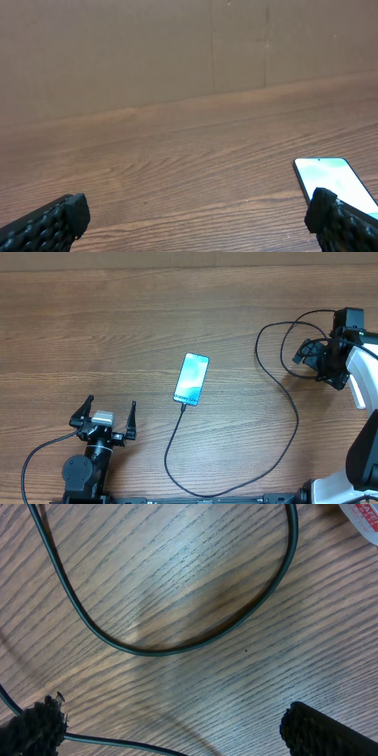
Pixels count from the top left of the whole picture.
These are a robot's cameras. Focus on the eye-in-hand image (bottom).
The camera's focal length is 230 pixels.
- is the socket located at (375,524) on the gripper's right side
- yes
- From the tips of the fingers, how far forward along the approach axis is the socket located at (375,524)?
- 37 millimeters
